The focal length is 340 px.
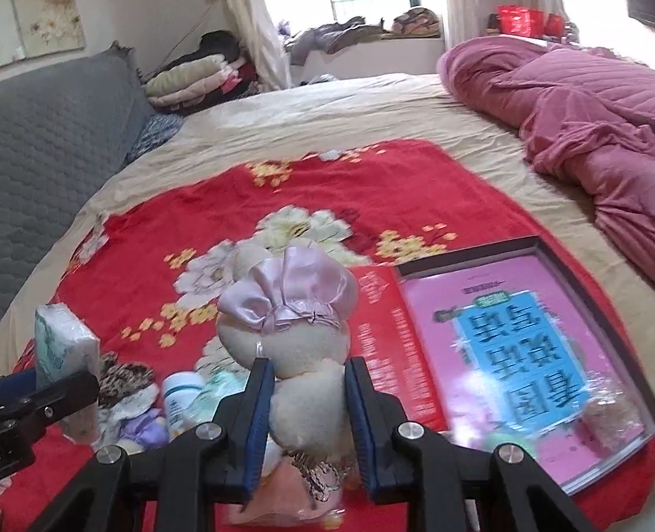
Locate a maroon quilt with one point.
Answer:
(641,140)

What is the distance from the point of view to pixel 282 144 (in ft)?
2.928

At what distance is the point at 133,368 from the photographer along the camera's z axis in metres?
0.324

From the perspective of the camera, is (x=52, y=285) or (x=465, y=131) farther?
(x=465, y=131)

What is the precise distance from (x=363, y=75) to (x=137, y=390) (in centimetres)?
294.6

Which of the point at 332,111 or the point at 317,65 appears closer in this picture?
the point at 332,111

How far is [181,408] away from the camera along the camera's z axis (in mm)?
267

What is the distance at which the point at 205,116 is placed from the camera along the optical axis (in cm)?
147.2

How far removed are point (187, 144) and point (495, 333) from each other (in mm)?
1178

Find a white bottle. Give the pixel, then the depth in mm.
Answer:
[179, 396], 279 mm

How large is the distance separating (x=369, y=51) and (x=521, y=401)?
2.956 m

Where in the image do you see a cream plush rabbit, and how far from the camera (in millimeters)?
[298,341], 122 millimeters

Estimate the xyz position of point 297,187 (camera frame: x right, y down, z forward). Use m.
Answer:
(-0.057, -0.153, 0.643)

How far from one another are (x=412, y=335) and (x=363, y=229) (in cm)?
27.9

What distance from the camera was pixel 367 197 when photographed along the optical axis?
58.3 centimetres

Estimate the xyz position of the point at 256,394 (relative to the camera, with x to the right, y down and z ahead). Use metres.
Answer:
(-0.021, 0.038, 0.093)

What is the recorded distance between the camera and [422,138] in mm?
792

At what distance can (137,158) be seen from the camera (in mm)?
1190

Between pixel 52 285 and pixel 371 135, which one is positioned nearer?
pixel 52 285

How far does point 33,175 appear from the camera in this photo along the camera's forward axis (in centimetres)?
68.7

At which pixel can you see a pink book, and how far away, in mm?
(521, 347), 302 mm
